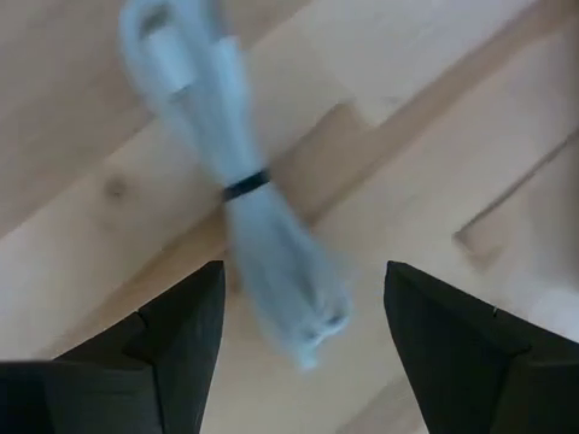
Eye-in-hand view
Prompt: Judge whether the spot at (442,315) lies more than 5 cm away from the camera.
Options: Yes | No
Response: Yes

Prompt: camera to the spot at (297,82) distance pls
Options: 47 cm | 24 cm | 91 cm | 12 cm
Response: 12 cm

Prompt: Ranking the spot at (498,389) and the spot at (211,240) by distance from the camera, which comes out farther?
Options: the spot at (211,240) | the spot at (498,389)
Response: the spot at (211,240)

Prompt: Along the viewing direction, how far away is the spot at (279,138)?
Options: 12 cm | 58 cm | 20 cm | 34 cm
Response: 12 cm

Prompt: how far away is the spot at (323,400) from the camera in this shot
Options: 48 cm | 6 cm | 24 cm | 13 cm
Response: 13 cm

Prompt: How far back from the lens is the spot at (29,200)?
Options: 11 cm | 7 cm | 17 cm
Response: 11 cm

